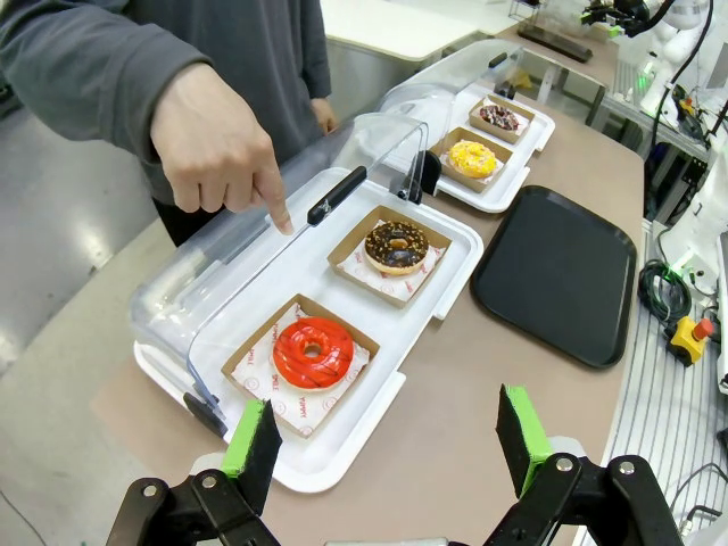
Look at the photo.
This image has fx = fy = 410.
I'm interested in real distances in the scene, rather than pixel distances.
The Euclidean distance from pixel (x=560, y=282) to pixel (x=708, y=248) measures five hundred fifty-eight millimetres.
The estimated depth of pixel (x=389, y=478) from the camera is four hundred nineteen millimetres.
Pixel (x=708, y=248) has a depth from the camera of seven hundred sixty-one millimetres.
Measured from the camera, pixel (x=660, y=139) sits behind pixel (x=560, y=282) by nine hundred one millimetres.
